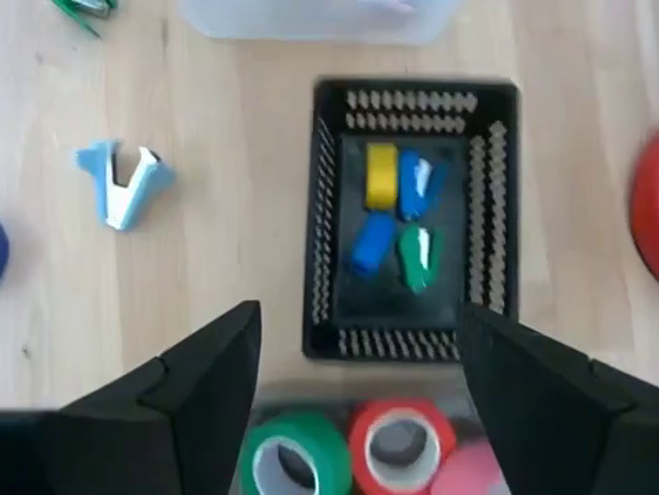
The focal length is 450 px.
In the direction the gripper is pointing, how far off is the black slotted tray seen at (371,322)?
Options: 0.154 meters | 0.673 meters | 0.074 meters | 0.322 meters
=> 0.154 meters
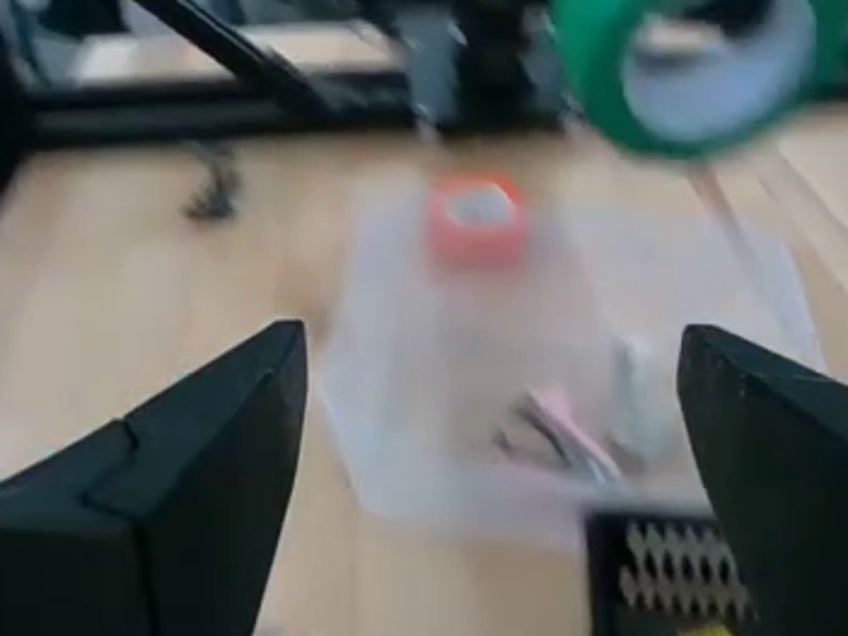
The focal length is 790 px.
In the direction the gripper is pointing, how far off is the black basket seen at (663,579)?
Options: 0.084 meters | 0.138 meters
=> 0.138 meters
